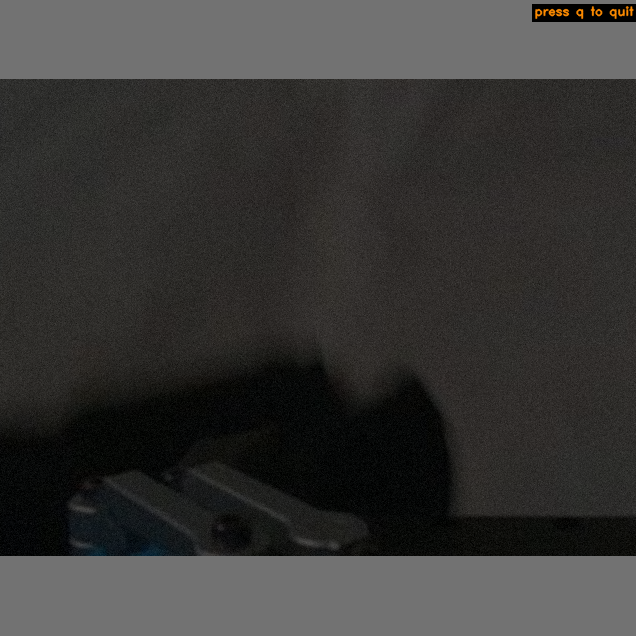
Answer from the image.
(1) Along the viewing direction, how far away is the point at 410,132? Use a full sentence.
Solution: The camera is separated from the point at 410,132 by 334mm.
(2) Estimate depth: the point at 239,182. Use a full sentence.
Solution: The point at 239,182 is at a depth of 331mm.
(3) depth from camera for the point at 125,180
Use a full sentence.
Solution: The image puts the point at 125,180 at a depth of 339mm.
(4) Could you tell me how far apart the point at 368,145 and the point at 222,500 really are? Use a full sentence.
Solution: Measured in 3D, the distance from the point at 368,145 to the point at 222,500 is 214mm.
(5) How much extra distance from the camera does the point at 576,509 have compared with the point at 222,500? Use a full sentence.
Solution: From the camera, the point at 576,509 is more distant than the point at 222,500 by 71mm.
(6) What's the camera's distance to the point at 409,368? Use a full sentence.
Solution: The range from the camera to the point at 409,368 is 261mm.
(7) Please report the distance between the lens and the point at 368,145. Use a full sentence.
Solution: The point at 368,145 sits 335mm from the camera.
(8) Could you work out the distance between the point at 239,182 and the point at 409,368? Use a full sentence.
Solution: The point at 409,368 lies at a distance from the point at 239,182 of about 114mm.
